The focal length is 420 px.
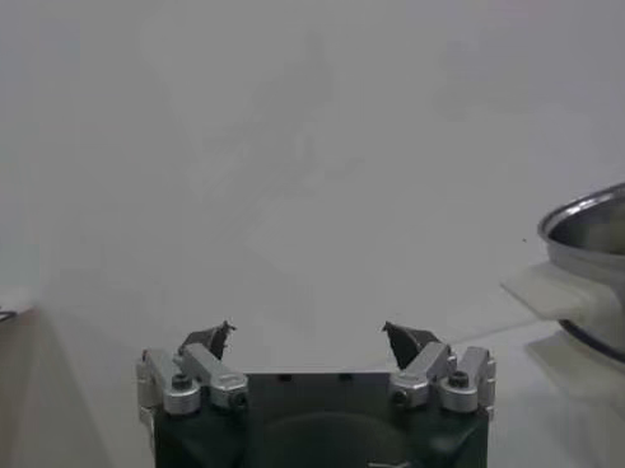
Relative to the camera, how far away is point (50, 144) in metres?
0.578

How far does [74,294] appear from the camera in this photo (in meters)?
0.621

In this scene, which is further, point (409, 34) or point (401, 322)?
point (401, 322)

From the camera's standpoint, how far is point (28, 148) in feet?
1.893

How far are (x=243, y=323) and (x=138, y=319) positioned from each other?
0.165 metres

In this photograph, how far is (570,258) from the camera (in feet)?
1.004

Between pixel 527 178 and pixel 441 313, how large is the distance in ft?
0.785

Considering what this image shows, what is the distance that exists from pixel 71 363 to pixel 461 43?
0.760 meters

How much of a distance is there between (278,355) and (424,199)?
0.331m

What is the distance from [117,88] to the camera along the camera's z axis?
0.572m

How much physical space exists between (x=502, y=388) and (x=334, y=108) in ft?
1.407

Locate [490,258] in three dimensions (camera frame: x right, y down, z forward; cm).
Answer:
(27.2, 3.8, 65.8)

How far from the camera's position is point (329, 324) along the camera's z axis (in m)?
0.659

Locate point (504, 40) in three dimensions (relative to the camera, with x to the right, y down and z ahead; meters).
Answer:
(0.268, -0.272, 0.602)

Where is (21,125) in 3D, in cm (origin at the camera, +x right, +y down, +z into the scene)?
(-41.8, -15.6, 57.0)

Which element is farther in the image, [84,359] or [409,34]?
[84,359]

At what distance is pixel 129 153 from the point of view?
1.932ft

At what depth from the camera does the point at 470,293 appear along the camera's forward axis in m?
0.665

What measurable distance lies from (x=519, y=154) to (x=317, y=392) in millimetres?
588

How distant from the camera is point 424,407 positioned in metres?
0.151

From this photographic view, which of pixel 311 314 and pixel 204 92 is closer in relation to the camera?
pixel 204 92
